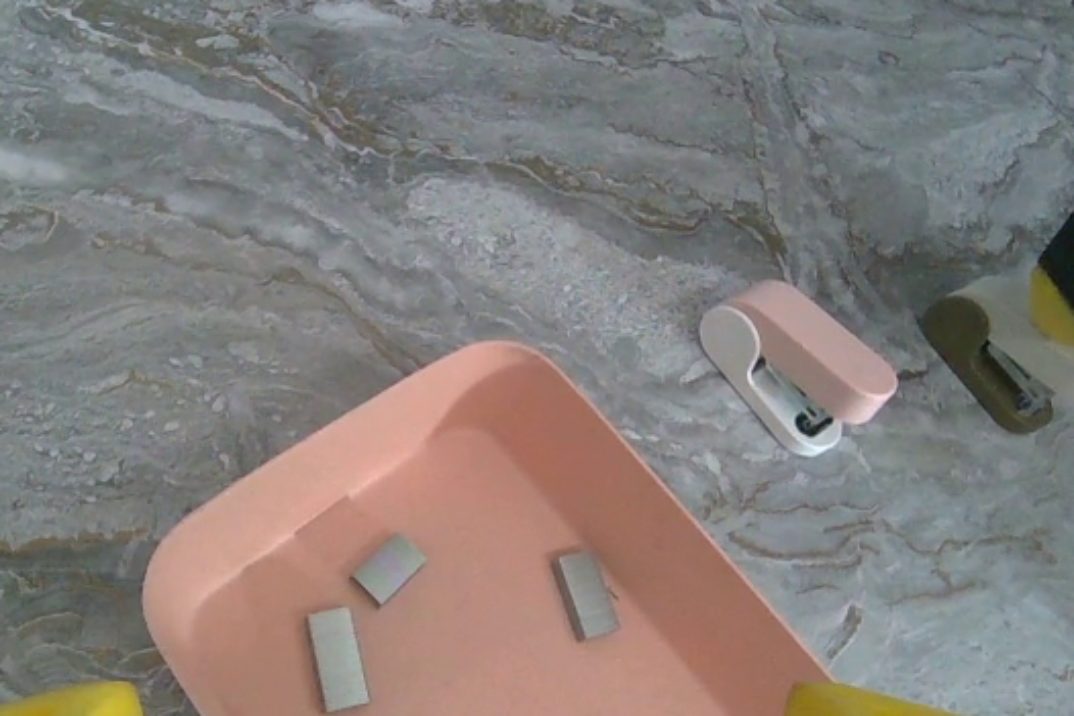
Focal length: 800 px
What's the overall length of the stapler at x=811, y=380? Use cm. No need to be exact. It's about 6 cm long.
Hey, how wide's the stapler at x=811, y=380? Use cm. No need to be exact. Best guess: 4 cm.
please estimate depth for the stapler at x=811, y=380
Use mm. Maybe 277 mm.
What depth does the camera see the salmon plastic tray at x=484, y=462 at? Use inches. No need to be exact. It's 10 in away.
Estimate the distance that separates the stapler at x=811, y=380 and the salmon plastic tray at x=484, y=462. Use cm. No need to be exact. Around 12 cm, point to point.
